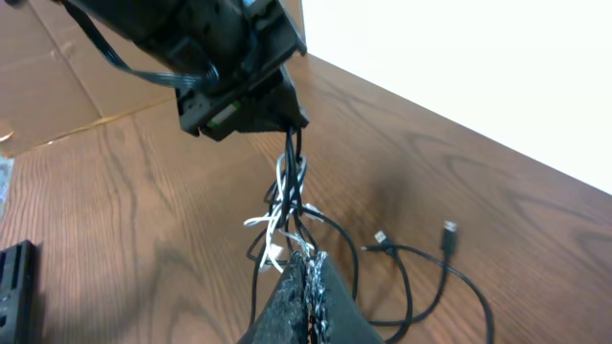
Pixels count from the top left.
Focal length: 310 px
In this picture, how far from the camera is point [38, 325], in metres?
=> 0.389 m
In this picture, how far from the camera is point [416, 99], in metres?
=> 0.669 m
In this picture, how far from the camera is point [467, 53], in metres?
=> 0.526 m
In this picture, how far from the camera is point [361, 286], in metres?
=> 0.377 m
